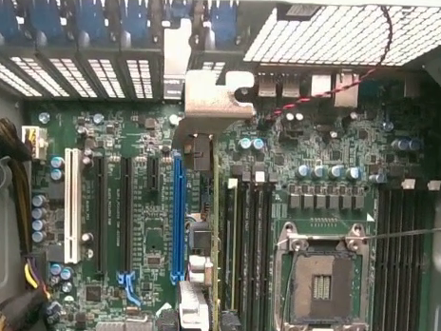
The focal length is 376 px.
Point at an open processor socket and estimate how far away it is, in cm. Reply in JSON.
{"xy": [318, 284], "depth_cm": 30.0}
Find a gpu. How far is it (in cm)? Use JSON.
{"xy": [199, 329], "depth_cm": 13.0}
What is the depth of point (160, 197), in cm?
29.5
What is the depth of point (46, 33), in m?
0.175
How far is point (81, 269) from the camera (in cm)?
29.5
